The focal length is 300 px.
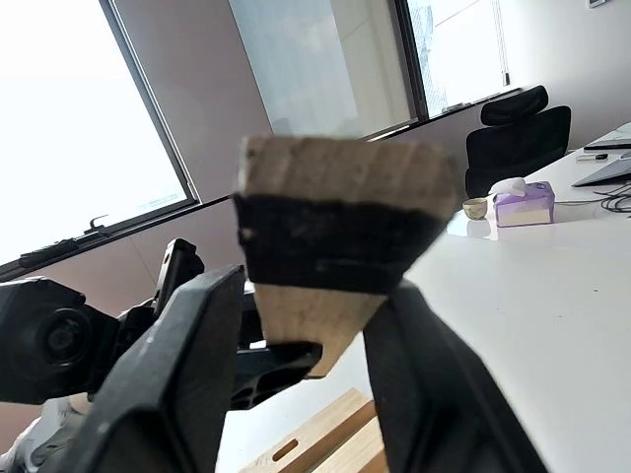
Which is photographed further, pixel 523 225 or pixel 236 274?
pixel 523 225

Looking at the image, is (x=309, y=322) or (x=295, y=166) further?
(x=309, y=322)

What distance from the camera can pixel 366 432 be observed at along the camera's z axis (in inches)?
12.01

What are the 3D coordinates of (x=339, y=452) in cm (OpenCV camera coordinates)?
(2.9, 19.6, 29.5)

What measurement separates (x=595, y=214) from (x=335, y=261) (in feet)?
2.508

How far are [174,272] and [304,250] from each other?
0.137m

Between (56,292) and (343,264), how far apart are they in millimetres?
186

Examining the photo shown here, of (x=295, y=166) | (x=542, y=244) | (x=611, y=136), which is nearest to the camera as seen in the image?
(x=295, y=166)

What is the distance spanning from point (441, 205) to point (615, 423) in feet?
1.156

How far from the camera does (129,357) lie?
61mm

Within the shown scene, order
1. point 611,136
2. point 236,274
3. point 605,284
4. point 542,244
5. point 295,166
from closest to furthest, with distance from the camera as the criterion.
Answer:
point 295,166
point 236,274
point 605,284
point 542,244
point 611,136

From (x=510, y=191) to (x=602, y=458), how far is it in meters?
0.548

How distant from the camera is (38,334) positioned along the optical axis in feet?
0.510

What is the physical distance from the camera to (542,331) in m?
0.370

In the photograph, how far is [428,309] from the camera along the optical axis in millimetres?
70

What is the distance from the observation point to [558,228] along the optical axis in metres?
0.585

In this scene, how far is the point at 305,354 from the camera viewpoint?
0.114 meters

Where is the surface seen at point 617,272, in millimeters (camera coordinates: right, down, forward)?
(436, 27, 419)

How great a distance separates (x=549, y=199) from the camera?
0.604m

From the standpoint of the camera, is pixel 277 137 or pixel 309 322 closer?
pixel 277 137

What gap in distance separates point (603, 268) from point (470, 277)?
0.175 meters

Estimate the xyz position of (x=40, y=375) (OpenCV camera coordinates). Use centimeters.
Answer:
(-14.3, 6.5, 15.7)

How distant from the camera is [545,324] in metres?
0.378
